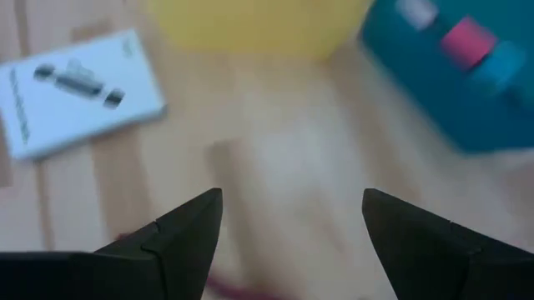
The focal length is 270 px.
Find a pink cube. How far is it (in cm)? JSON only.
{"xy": [468, 42], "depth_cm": 25.2}
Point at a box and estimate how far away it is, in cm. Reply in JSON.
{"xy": [78, 91], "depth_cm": 22.5}
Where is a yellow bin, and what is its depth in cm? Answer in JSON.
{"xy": [288, 27], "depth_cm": 23.2}
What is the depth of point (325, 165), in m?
0.243
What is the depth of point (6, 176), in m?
0.214
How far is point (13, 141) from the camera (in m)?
0.209
